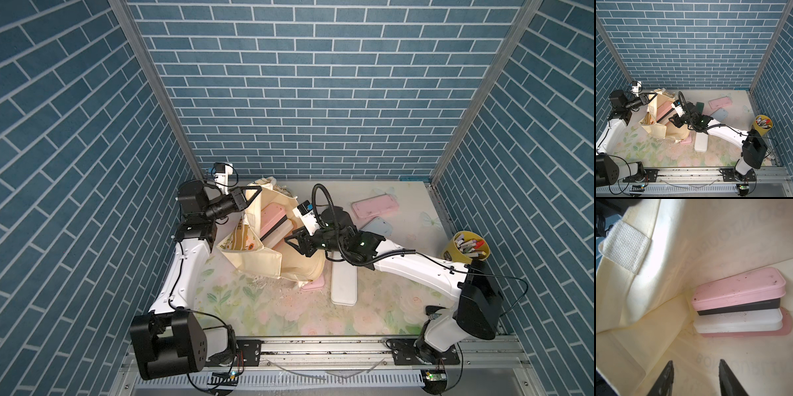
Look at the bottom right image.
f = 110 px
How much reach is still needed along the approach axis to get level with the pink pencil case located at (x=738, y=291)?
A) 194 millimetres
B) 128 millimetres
B) 128 millimetres
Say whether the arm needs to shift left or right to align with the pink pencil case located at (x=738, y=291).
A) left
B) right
B) right
